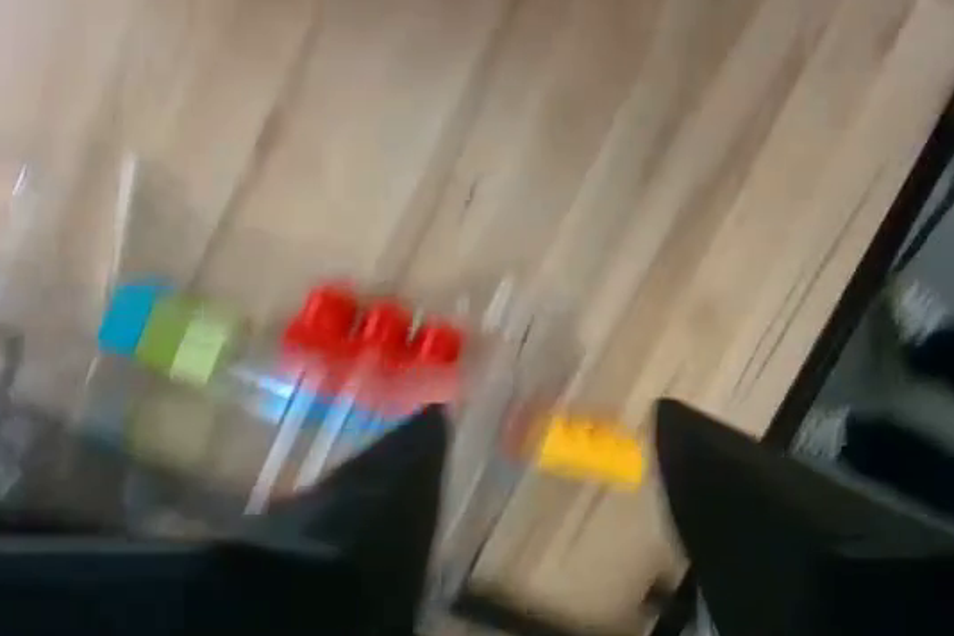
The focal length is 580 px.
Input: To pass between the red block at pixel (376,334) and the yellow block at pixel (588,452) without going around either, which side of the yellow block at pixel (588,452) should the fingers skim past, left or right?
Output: Left.
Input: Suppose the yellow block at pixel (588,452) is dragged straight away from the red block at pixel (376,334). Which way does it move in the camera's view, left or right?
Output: Right.
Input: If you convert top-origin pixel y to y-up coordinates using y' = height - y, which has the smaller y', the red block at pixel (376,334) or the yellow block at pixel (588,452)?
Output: The yellow block.
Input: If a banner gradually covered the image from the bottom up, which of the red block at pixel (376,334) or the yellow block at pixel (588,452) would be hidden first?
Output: The yellow block.
